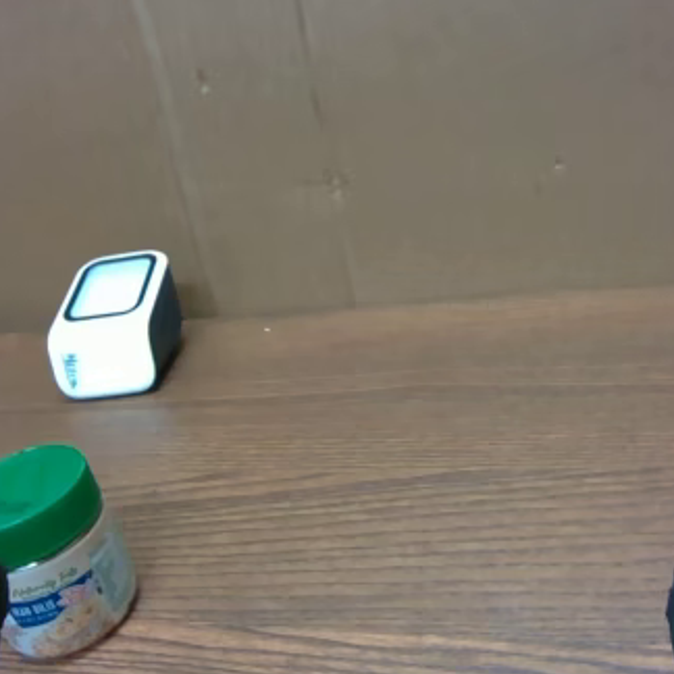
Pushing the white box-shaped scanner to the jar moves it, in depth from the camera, closer
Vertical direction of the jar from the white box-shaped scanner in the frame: down
